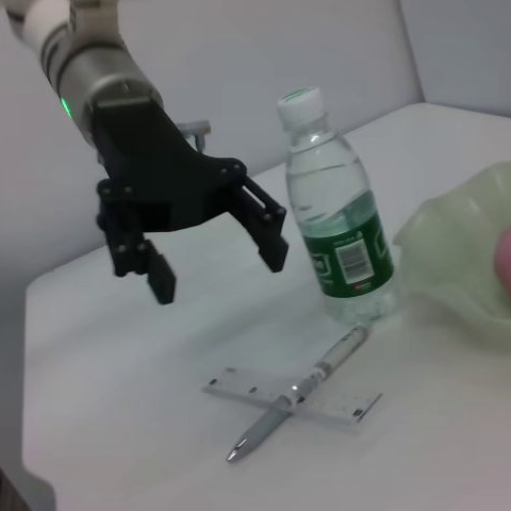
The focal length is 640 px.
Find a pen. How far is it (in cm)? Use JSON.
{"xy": [345, 349], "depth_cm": 45.8}
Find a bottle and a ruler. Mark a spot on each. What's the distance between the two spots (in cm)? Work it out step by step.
Bottle: pixel (339, 229), depth ~ 45.0 cm
Ruler: pixel (238, 385), depth ~ 47.1 cm
Offset across the image ~ 13.4 cm
Depth offset = 47.1 - 45.0 = 2.1 cm
Distance = sqrt(offset across the image**2 + depth offset**2) = sqrt(13.4**2 + 2.1**2) = 13.6 cm
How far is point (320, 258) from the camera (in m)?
0.47
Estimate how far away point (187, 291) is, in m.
0.65
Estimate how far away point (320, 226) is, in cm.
45.2
